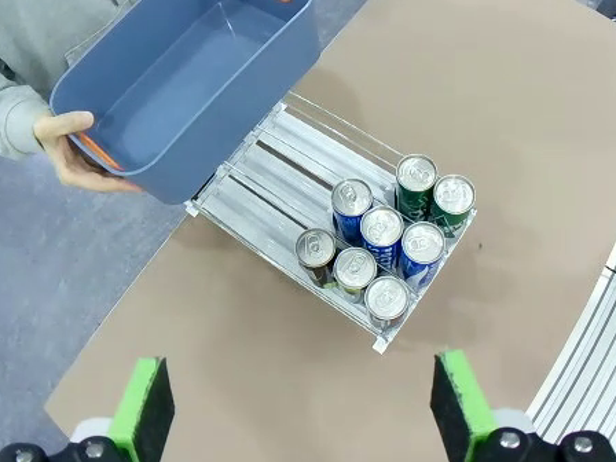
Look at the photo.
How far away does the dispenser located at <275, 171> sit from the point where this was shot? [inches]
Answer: 31 in
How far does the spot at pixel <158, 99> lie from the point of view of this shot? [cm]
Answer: 61 cm
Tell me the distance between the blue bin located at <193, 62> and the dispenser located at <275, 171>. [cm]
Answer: 23 cm
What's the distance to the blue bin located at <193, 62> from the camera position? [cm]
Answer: 62 cm
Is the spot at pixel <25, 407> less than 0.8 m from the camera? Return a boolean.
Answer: False
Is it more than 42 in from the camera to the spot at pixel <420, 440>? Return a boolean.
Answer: False
